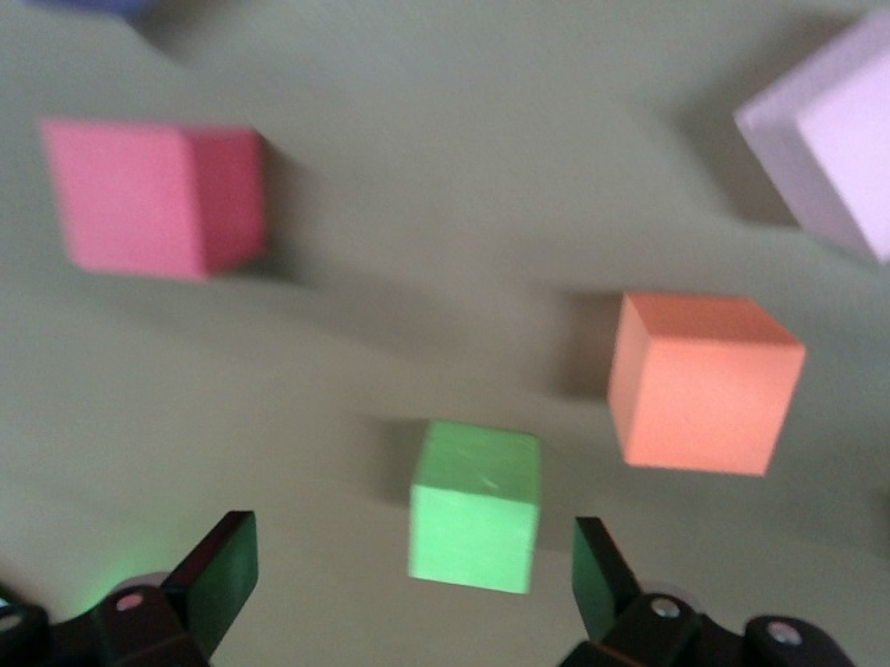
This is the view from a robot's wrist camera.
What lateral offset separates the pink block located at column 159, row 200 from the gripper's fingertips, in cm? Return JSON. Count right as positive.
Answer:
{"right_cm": -10.6}
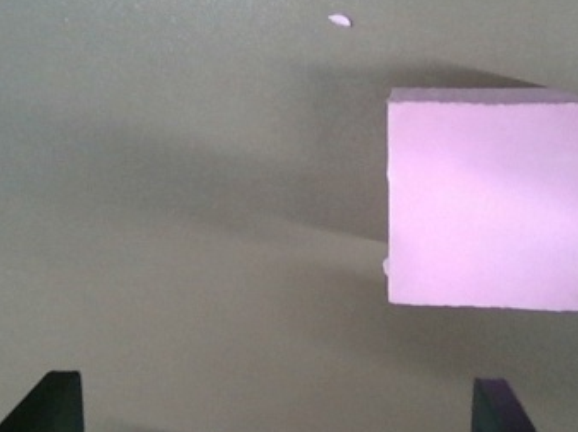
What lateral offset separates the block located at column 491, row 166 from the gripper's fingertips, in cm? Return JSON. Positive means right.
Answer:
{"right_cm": 5.9}
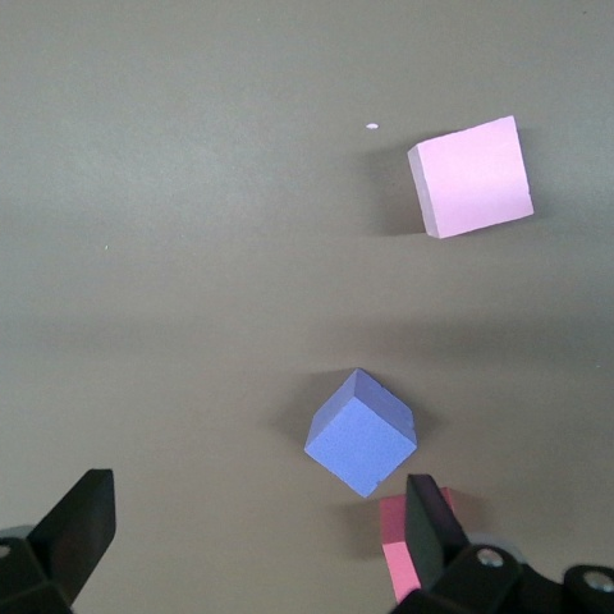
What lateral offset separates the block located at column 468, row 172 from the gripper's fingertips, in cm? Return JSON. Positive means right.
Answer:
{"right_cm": 12.0}
